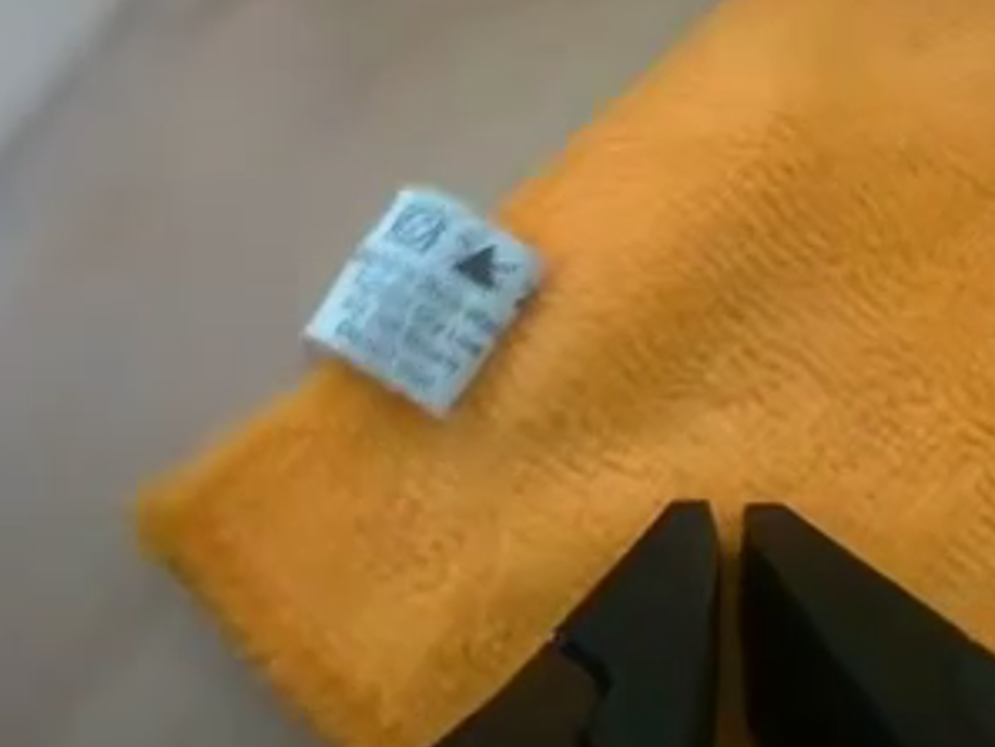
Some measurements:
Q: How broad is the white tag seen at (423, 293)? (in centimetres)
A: roughly 1.8 centimetres
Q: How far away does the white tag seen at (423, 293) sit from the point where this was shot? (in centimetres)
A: 11.0 centimetres from the camera.
